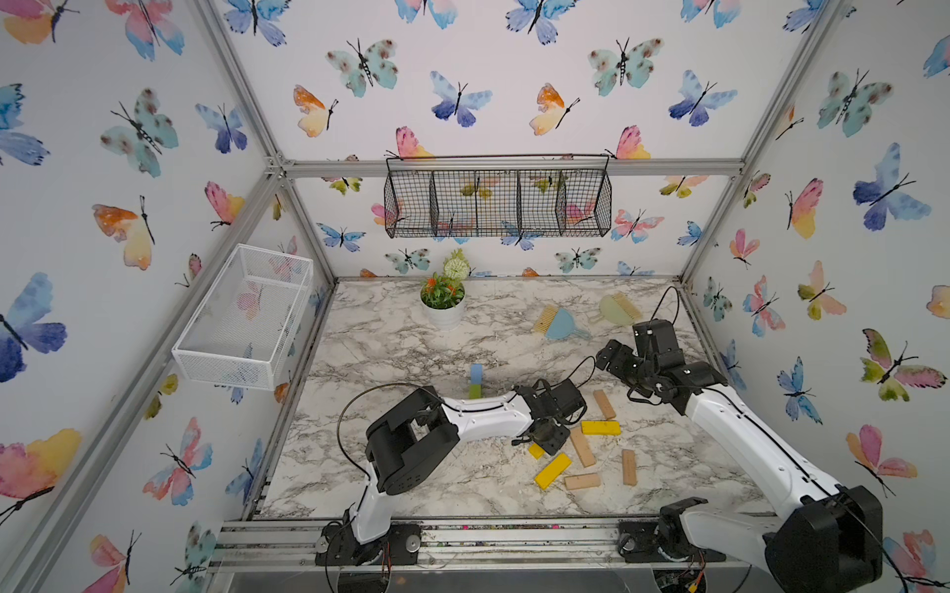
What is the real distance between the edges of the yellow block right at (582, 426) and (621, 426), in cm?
9.5
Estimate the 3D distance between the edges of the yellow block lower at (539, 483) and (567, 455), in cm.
9.1
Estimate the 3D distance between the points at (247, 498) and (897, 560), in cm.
125.2
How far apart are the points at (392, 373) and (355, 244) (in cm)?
44.3
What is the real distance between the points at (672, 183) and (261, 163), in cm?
106.7
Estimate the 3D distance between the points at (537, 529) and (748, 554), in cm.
39.2
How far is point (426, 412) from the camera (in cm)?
53.7
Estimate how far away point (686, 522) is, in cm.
63.7
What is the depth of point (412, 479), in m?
0.495
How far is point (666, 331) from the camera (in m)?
0.628
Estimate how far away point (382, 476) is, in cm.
49.2
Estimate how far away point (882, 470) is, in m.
0.636
